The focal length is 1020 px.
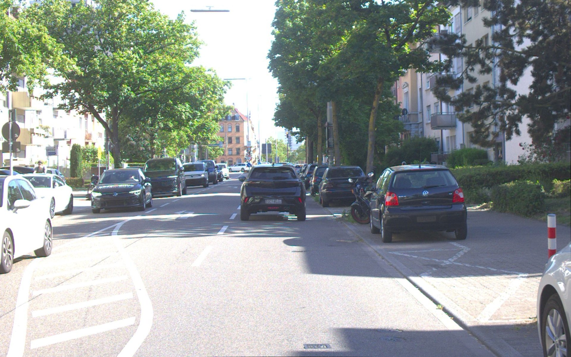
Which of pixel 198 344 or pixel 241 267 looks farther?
pixel 241 267

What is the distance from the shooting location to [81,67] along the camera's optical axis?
51.0m

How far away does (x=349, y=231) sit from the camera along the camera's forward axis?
912 inches

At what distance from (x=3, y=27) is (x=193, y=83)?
24.4 metres

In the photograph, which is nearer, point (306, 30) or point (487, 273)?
point (487, 273)

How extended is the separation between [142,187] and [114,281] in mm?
21568

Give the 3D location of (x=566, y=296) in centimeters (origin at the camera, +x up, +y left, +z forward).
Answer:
(-77, -180, 646)

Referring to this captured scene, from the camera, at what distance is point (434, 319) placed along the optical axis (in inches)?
398

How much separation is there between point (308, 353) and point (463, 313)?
2.61m

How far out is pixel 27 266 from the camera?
50.4ft

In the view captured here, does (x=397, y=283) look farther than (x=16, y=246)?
No

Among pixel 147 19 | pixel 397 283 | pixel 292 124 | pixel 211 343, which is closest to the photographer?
pixel 211 343

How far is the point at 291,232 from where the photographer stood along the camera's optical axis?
22.7 m

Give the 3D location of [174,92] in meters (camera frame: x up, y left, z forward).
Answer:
(4.52, 5.99, 55.98)

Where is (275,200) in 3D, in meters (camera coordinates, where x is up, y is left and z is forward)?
(-0.65, 0.20, 26.50)

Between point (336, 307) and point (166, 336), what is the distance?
2.47m

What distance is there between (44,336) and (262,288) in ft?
13.0

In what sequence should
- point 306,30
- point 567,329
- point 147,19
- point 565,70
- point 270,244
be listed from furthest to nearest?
point 147,19 → point 306,30 → point 565,70 → point 270,244 → point 567,329

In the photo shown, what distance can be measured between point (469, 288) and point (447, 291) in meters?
0.51

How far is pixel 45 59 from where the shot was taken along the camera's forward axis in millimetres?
29829

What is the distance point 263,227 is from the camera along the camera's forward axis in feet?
80.1

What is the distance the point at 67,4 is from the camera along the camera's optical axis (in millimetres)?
51980

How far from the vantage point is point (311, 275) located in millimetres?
14036
